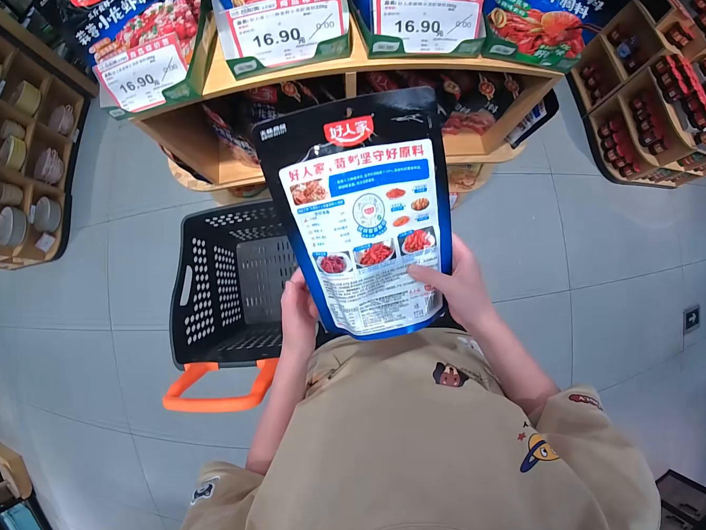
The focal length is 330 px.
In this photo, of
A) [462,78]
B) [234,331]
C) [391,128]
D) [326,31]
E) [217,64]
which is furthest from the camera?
[234,331]

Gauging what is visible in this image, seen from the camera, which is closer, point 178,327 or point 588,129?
point 178,327

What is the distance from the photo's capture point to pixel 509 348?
1.094 ft

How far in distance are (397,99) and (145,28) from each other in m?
0.36

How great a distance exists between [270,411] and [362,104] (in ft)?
1.20

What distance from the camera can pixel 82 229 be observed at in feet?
5.07

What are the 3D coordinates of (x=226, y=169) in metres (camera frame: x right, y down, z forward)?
(-0.334, -0.252, 0.788)

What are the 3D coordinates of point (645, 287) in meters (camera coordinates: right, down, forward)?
(1.823, 0.141, 1.408)

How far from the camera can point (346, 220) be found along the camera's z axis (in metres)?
0.32

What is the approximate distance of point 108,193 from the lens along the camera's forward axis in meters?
1.56

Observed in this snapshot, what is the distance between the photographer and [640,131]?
43.61 inches

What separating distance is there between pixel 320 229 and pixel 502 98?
52.4 cm

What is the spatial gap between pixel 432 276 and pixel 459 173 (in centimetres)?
77.8

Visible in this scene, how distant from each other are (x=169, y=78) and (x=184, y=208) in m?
1.45

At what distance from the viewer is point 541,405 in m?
0.33

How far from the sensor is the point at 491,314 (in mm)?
331

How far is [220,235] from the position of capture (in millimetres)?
1216

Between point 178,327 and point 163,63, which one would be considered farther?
point 178,327

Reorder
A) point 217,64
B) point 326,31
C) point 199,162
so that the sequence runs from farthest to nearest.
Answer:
point 199,162
point 217,64
point 326,31

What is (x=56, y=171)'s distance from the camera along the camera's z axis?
4.773 ft

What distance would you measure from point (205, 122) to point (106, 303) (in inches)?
60.05

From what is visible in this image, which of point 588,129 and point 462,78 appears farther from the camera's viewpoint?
point 588,129

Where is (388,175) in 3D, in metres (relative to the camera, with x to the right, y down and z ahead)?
(0.036, -0.090, 0.320)
